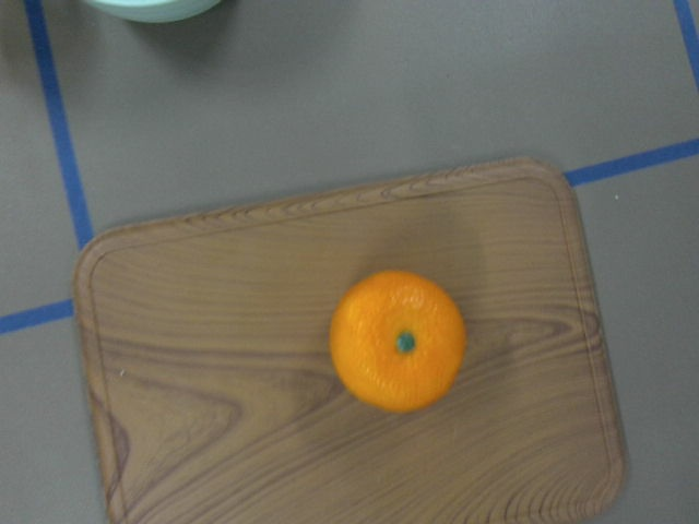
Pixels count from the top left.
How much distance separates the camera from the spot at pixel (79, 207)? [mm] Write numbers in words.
Three hundred four millimetres.

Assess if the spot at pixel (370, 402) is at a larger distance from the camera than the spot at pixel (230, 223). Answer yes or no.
No.

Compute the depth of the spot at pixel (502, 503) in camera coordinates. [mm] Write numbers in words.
Two hundred ninety-seven millimetres.

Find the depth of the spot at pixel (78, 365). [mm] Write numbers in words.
Two hundred ninety-nine millimetres.

